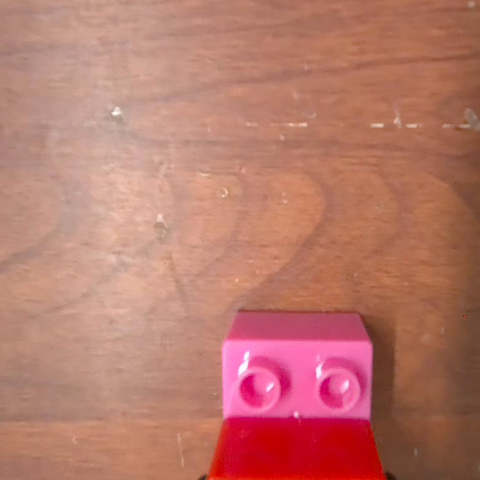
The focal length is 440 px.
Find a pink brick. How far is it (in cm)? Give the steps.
Pixel: (296, 361)
Endpoints: (222, 364), (371, 366)
Span in pixels = sqrt((371 - 222)^2 + (366 - 364)^2) = 149 px
Physical span: about 3.1 cm
Depth = focal length * physical span / span in pixels = 440 * 3.1 / 149 = 9.2 cm
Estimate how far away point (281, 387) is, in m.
0.09
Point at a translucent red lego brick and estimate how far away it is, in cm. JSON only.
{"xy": [296, 477], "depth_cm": 7.6}
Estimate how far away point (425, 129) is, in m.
0.10
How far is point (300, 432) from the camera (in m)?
0.09
